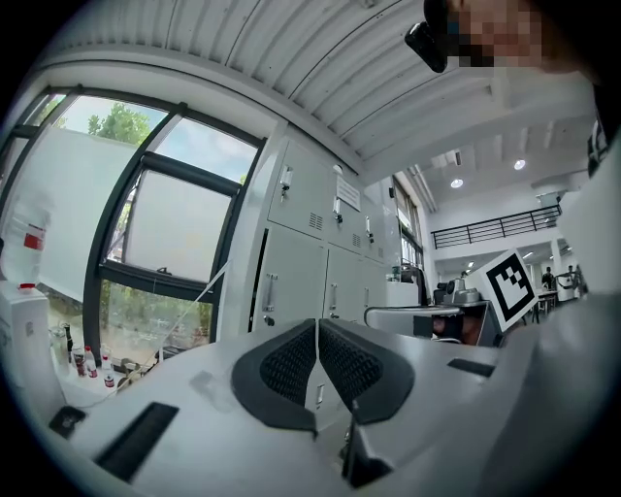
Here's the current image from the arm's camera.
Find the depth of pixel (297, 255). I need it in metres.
~0.508 metres.

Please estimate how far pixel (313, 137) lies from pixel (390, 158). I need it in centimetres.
~94.1 centimetres.

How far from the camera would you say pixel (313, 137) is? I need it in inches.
~54.9 inches.

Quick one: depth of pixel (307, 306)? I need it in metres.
~0.515 metres.

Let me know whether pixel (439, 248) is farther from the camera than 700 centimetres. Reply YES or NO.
NO.

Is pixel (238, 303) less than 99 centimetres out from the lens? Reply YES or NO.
YES.

